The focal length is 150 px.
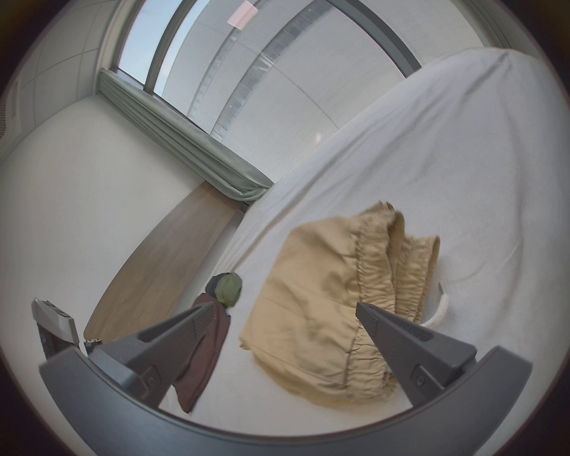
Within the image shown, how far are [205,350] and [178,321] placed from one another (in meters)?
0.393

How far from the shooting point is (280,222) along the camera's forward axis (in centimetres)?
51.2

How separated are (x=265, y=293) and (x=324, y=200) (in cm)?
25.1

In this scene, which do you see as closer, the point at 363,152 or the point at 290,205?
the point at 363,152

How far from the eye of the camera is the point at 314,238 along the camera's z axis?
0.698ft

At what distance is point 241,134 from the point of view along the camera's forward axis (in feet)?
3.524

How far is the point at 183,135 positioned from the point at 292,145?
0.875m

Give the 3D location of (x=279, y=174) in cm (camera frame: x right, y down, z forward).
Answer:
(-4.3, -44.5, 123.4)

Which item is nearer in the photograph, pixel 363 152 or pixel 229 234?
pixel 363 152

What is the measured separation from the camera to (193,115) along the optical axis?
1024mm

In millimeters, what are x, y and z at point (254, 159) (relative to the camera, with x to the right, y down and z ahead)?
(-248, -565, 1191)

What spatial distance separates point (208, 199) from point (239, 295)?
100.1cm

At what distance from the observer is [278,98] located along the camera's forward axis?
850 mm

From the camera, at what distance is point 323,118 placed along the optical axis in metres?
0.883

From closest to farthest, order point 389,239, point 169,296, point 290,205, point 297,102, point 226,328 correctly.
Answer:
point 389,239 < point 226,328 < point 290,205 < point 169,296 < point 297,102

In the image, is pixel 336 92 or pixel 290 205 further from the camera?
pixel 336 92

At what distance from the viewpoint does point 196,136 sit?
985 millimetres

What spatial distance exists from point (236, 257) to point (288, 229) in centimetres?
36.2

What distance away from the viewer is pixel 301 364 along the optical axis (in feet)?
0.361

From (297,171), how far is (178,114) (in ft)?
3.675

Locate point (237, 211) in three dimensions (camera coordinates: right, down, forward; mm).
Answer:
(-424, -153, 1365)

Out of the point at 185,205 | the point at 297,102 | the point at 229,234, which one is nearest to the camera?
the point at 297,102

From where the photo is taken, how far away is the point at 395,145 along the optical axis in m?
0.258
